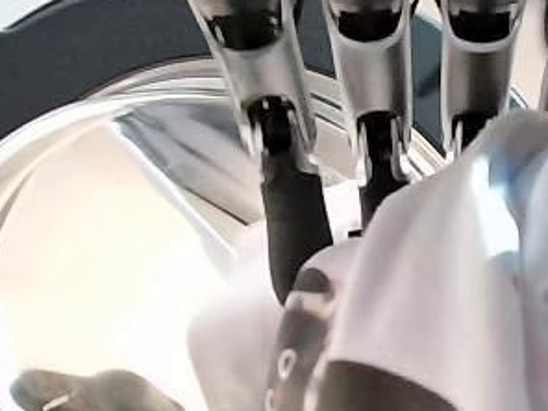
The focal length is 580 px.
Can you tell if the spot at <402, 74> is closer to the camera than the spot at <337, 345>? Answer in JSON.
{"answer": false}
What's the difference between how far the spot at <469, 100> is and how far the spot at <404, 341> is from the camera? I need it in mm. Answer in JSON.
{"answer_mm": 66}
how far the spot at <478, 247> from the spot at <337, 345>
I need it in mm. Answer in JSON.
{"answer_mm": 25}
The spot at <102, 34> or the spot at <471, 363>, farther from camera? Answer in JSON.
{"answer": "spot at <102, 34>"}
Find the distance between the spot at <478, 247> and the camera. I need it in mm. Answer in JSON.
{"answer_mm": 78}
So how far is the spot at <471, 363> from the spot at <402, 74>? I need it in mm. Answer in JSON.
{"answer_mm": 94}
